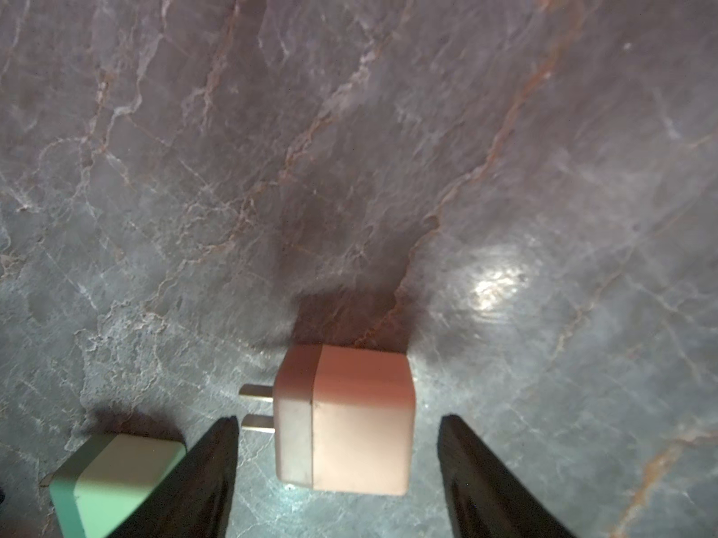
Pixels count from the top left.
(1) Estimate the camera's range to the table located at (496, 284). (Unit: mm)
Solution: 109
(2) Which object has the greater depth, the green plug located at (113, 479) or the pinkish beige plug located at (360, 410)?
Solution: green plug
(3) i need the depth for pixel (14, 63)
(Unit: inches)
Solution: 3.8
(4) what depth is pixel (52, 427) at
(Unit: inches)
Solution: 5.5
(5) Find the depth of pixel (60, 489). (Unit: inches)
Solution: 4.5
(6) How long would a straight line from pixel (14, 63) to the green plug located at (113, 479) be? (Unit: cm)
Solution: 15.1
